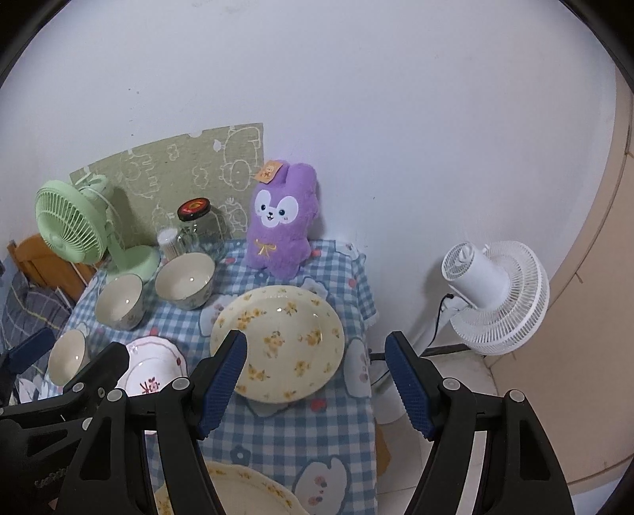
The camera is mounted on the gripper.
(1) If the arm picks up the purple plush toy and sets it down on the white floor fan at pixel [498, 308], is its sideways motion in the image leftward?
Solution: no
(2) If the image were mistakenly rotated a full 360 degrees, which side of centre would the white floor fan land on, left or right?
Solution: right
